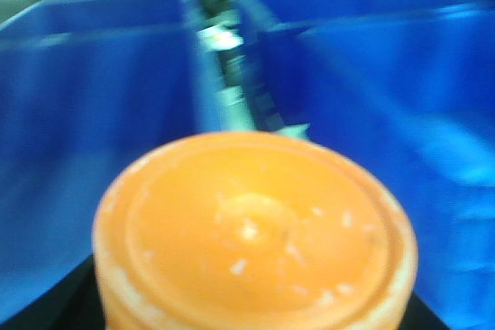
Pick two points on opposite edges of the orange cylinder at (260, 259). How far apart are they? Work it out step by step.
Real size: about 5.7 cm
Edge pixels: (95, 259), (416, 259)
Apparent size = 416 - 95 = 321 px
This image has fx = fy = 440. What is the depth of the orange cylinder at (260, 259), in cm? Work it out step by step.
Distance = focal length * real size / apparent size = 440 * 5.7 / 321 = 7.8 cm
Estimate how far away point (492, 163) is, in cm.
58.2
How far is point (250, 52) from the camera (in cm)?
78.9
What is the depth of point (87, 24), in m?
0.884
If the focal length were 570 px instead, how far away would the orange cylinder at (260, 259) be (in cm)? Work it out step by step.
Distance = focal length * real size / apparent size = 570 * 5.7 / 321 = 10.1 cm
